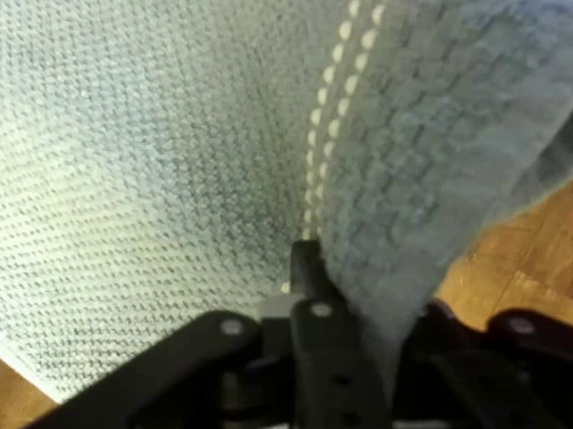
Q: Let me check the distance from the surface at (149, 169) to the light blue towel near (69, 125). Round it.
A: 3 cm
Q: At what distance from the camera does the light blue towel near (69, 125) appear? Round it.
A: 21 cm
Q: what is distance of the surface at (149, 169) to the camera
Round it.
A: 20 cm
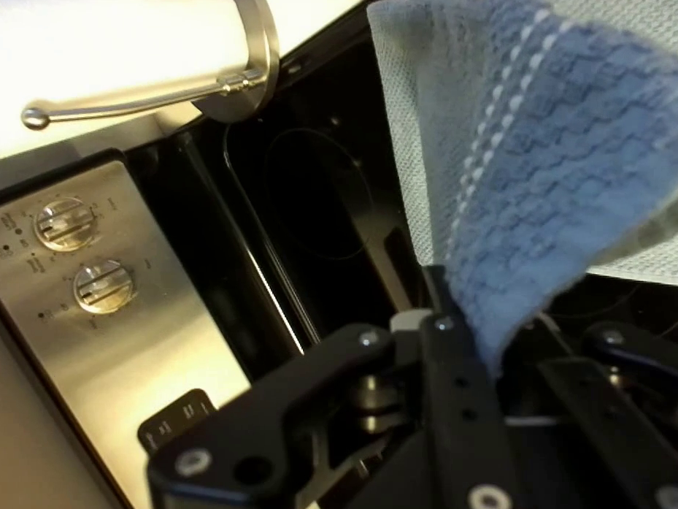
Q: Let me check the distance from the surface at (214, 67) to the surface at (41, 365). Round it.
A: 31 cm
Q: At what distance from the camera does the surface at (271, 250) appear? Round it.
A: 66 cm
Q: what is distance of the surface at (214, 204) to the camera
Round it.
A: 65 cm
